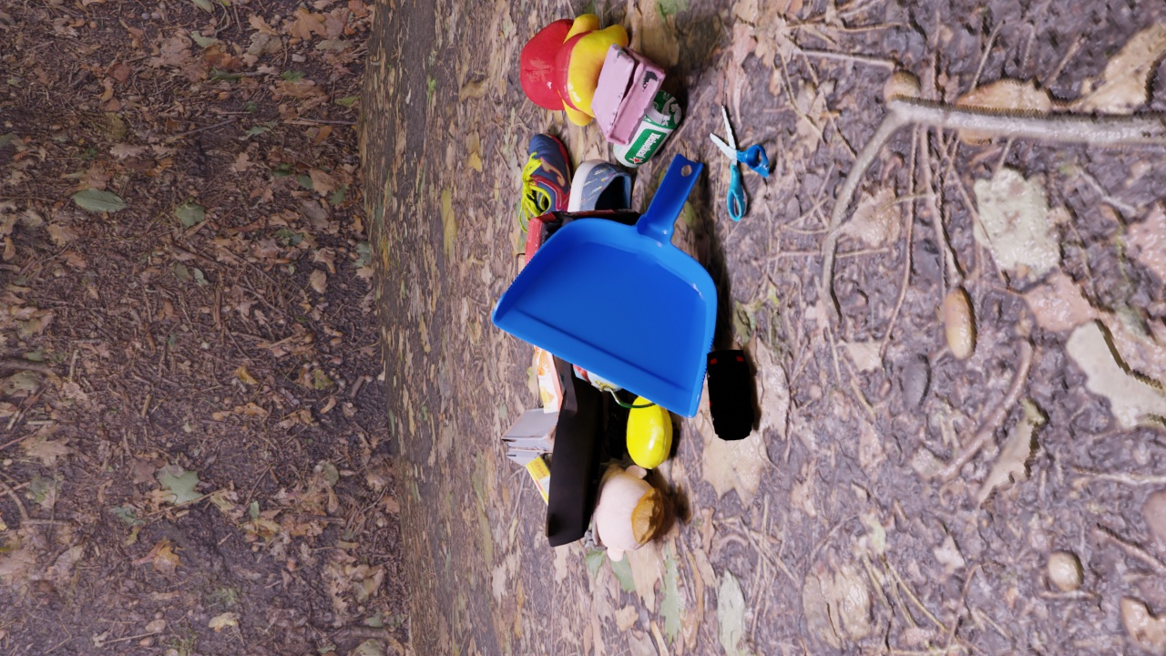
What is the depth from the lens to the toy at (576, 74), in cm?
116.1
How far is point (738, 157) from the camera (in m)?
0.838
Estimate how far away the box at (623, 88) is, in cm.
96.1
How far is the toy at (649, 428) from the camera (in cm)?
102.4
